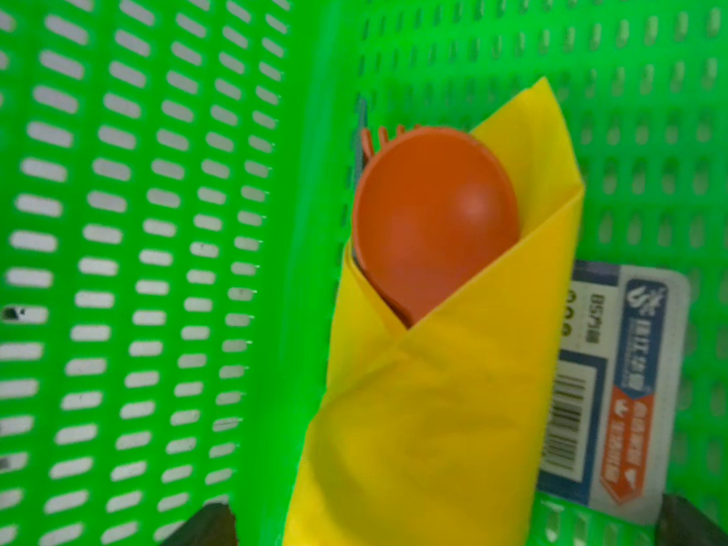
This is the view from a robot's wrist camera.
> how much behind the spot at pixel x=601, y=429 is the spot at pixel x=139, y=99
Round it.
0.03 m
> which one is more distant the spot at pixel x=700, y=381 or the spot at pixel x=234, y=24
A: the spot at pixel x=234, y=24
B: the spot at pixel x=700, y=381
A
> Nearer to camera: the spot at pixel x=96, y=198, or the spot at pixel x=706, y=102?
A: the spot at pixel x=706, y=102
B: the spot at pixel x=96, y=198
A
> How much distance separates the camera from the spot at pixel x=637, y=397?
A: 0.15 m
B: 0.05 m
C: 0.09 m
D: 0.27 m
C
